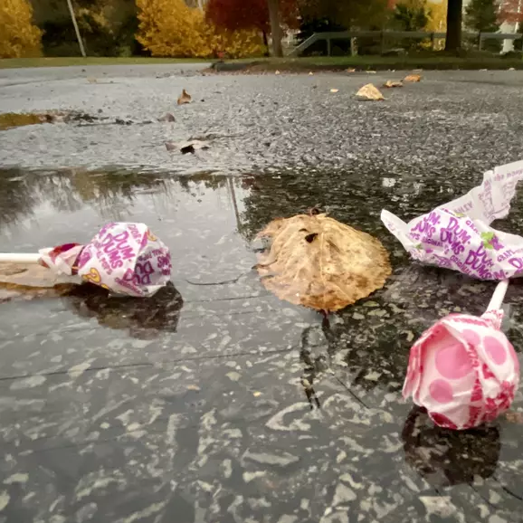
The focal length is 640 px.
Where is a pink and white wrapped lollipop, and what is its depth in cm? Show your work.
Pixel: (463, 367)
Endpoints: (436, 423), (507, 280)
Size in the image = √((507 - 436)² + (423 - 280)²) = 160 px
Actual size ≈ 3.0 cm
Depth = focal length · actual size / size in the image = 640 · 3.0 / 160 = 12.0 cm
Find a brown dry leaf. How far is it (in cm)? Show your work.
Pixel: (321, 262)
Endpoints: (262, 253), (391, 271)
Size in the image = √((391 - 262)² + (271 - 253)²) = 130 px
Actual size ≈ 3.7 cm
Depth = focal length · actual size / size in the image = 640 · 3.7 / 130 = 18.2 cm
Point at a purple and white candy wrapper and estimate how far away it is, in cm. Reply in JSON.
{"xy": [481, 241], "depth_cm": 17.3}
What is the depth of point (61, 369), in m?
0.14
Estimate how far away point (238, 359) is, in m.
0.14
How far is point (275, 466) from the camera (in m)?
0.12
